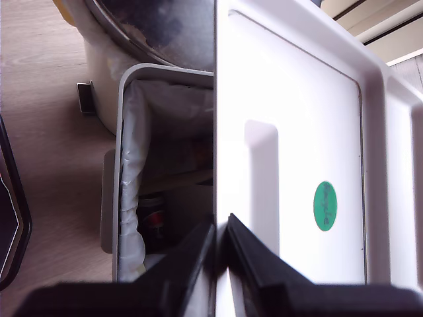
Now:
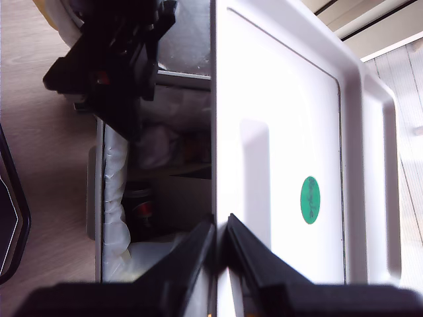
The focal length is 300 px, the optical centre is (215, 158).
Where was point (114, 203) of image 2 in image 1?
[131, 212]
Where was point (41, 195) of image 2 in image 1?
[43, 199]
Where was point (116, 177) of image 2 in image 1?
[133, 184]
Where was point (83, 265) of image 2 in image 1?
[85, 274]
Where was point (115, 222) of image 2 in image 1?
[132, 234]
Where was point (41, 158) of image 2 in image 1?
[45, 162]
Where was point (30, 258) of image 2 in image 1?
[29, 265]
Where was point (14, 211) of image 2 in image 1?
[15, 215]
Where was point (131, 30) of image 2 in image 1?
moved
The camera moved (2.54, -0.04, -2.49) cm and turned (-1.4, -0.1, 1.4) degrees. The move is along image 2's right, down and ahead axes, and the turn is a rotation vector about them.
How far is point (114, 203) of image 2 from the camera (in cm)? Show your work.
Match in image 1: (131, 212)
Lens distortion: small
With the camera's turn undone = (131, 212) rotated by (1.4, 0.1, -1.4) degrees = (133, 206)
Disparity in x = 133 - 114 = 19 px
Pixels from centre = 133 - 215 = -82 px
Depth = (focal length * move right - pixels from centre * move ahead) / disparity = (300 * 2.54 - (-82) * (-2.49)) / 19 = (762 - 204.18) / 19 = 557.82 / 19 = 29.4 cm
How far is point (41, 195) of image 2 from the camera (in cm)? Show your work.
Match in image 1: (43, 199)
Lens distortion: small
With the camera's turn undone = (43, 199) rotated by (1.4, 0.1, -1.4) degrees = (45, 196)
Disparity in x = 45 - 41 = 4 px, too small to triangulate
Depth ≈ 85.2 cm
